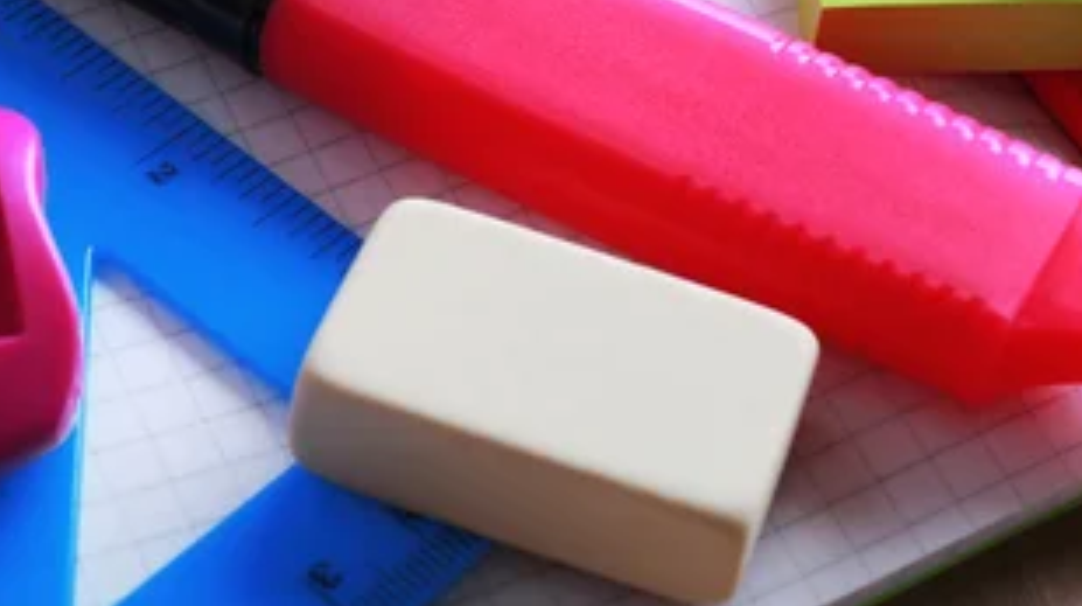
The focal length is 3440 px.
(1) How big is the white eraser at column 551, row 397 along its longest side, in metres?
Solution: The real-world length of the white eraser at column 551, row 397 comes to approximately 0.035 metres.
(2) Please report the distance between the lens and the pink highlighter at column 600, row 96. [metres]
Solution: The distance from the camera to the pink highlighter at column 600, row 96 is 0.272 metres.
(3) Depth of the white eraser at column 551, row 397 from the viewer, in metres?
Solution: From where the picture was taken, the white eraser at column 551, row 397 is about 0.249 metres away.
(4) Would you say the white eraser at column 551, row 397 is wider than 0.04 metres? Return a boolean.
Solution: False
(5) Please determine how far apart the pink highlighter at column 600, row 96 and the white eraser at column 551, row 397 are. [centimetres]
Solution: Between the pink highlighter at column 600, row 96 and the white eraser at column 551, row 397, the distance is 3.2 centimetres.
